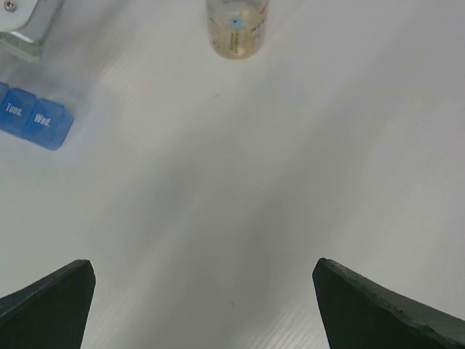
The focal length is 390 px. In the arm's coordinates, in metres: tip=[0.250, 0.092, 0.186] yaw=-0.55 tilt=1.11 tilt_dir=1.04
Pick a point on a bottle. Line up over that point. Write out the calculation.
Bottle: pixel (237, 6)
Spot straight below the gripper: (215, 290)
Gap right in the picture ≈ 0.021 m
Gap up in the picture ≈ 0.207 m
Picture right, in the arm's axes = (cos(yaw), sin(yaw)) = (cos(-0.55), sin(-0.55)) = (0.853, -0.523)
Picture up, in the arm's axes = (-sin(yaw), cos(yaw)) = (0.523, 0.853)
Move = gap right × picture right + gap up × picture up = 0.021 × (0.853, -0.523) + 0.207 × (0.523, 0.853) = (0.126, 0.166) m
Target = tip + move = (0.250, 0.092) + (0.126, 0.166) = (0.376, 0.258) m
Distance to move = √(0.126² + 0.166²) = 0.208 m
Lined up before the move (within 0.02 m)? 0.208 ≥ 0.02, so no
